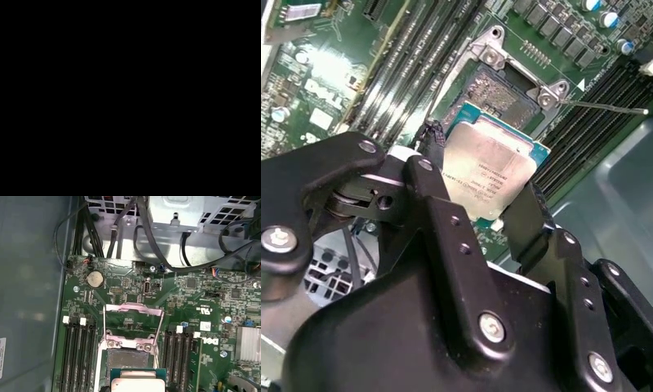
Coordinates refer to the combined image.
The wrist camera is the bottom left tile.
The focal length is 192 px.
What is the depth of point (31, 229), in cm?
15.3
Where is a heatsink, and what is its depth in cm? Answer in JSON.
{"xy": [258, 343], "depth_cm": 23.3}
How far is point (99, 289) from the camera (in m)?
0.247
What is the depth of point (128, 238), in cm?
26.4
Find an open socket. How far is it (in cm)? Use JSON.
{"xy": [126, 358], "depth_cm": 23.9}
